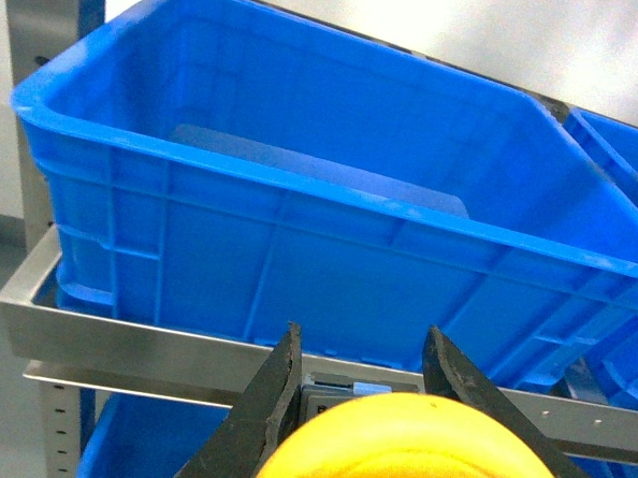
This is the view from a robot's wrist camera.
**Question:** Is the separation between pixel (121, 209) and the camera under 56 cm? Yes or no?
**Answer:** yes

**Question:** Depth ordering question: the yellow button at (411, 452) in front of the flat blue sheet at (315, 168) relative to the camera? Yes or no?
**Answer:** yes

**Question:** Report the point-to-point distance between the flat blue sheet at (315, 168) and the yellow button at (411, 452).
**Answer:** They're about 50.3 cm apart.

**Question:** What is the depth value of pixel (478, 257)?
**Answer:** It's about 26.8 cm away.

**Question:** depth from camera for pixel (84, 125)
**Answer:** Estimated at 21.6 cm.

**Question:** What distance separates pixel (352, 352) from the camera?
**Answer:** I'd estimate 33.8 cm.

